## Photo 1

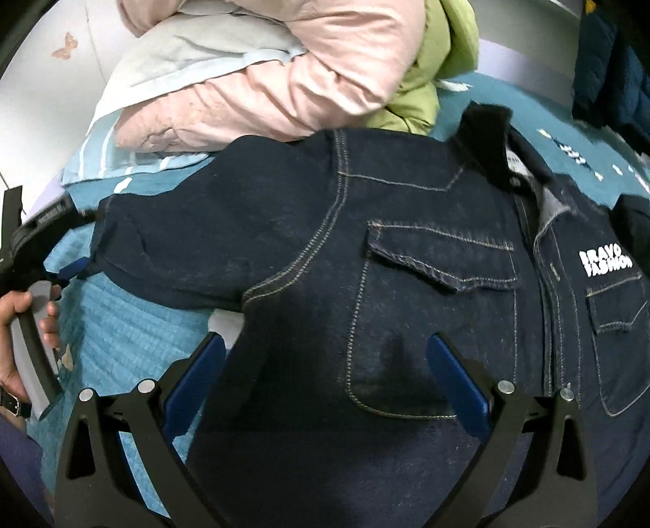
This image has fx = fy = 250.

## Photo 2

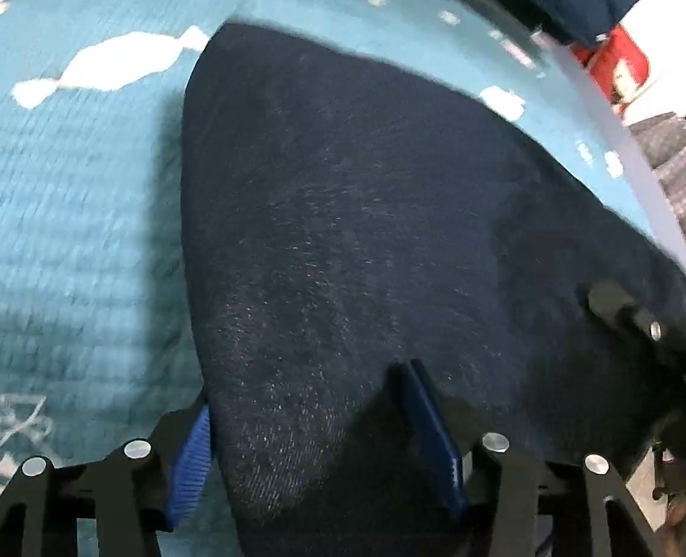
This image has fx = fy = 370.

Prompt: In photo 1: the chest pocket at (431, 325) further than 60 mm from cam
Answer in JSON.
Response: {"result": true}

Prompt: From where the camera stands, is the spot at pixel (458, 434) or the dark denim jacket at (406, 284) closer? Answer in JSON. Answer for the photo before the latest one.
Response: {"result": "spot at pixel (458, 434)"}

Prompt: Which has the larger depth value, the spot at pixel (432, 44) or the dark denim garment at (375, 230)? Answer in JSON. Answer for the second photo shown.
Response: {"result": "spot at pixel (432, 44)"}

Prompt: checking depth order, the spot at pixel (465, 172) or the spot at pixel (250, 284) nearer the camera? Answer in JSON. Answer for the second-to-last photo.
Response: {"result": "spot at pixel (250, 284)"}

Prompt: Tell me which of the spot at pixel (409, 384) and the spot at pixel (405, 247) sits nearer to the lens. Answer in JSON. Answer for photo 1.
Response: {"result": "spot at pixel (409, 384)"}

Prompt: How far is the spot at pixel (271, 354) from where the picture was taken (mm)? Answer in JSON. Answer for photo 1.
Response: {"result_mm": 141}

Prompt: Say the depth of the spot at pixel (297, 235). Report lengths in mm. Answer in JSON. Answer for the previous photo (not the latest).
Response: {"result_mm": 186}

